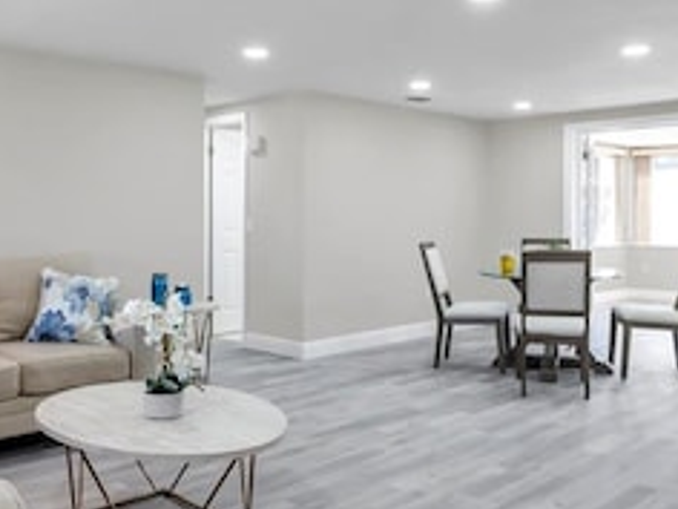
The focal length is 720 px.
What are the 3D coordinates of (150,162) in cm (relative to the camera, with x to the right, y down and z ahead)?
(-142, -71, 547)

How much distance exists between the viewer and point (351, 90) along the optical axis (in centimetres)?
625

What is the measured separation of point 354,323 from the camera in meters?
6.83

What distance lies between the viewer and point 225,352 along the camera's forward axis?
6.63m

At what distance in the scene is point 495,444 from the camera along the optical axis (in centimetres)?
404

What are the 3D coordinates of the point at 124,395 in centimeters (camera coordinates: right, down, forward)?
(-89, 58, 305)

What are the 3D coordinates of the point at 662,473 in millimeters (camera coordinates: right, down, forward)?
(1591, 1061, 3627)

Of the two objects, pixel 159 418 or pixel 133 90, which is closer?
pixel 159 418

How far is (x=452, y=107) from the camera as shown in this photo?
23.5 feet

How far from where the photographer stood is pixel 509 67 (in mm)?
5262

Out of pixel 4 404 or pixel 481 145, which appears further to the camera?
pixel 481 145

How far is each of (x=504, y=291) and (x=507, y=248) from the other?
502mm

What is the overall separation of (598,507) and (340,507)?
3.68 ft

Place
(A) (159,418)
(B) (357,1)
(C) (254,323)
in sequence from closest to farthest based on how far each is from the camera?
(A) (159,418), (B) (357,1), (C) (254,323)

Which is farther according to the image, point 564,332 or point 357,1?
point 564,332

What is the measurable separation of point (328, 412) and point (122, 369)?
51.8 inches

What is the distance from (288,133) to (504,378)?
276 centimetres

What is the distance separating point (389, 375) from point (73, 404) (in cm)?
318

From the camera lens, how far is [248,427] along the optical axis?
2689 mm

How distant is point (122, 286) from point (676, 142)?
837cm

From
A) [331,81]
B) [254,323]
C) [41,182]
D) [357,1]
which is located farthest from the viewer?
[254,323]

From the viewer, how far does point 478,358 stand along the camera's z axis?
21.2ft

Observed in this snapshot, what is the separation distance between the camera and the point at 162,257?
5598 millimetres
